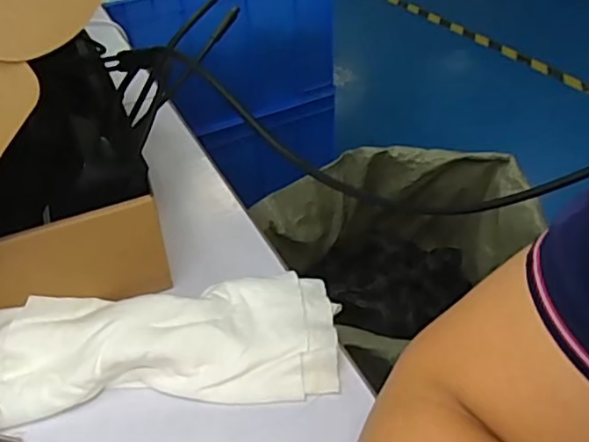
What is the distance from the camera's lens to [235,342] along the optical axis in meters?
0.380

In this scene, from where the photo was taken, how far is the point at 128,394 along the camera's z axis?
1.243ft

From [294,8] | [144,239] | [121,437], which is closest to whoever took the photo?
[121,437]

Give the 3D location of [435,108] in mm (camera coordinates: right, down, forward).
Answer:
(485, -389, 2068)

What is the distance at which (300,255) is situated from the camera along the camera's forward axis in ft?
3.389

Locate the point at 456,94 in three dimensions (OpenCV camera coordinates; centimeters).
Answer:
(55.9, -44.1, 208.4)

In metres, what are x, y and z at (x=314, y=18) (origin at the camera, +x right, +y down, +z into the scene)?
(0.045, -0.446, 1.299)

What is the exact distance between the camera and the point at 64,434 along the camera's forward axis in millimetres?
358

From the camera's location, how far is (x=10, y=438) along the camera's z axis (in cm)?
35.3

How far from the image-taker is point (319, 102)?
1.421m

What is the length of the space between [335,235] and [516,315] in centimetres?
80.9

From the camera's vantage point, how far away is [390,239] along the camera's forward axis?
1124 mm

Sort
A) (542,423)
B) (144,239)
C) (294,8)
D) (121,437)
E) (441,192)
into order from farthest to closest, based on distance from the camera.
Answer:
1. (294,8)
2. (441,192)
3. (144,239)
4. (121,437)
5. (542,423)

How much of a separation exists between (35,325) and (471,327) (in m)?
0.274

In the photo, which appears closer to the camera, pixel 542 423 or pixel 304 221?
pixel 542 423

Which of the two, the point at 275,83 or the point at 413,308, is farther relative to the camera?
the point at 275,83

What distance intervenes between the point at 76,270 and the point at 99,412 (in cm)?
9.1

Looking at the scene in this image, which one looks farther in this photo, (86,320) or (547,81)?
(547,81)

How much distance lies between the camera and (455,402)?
277 mm

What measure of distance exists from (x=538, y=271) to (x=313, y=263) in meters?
0.791

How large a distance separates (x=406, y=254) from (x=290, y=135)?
0.507m

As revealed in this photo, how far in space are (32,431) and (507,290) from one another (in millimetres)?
279

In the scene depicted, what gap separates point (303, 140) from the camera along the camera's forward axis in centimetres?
150.3
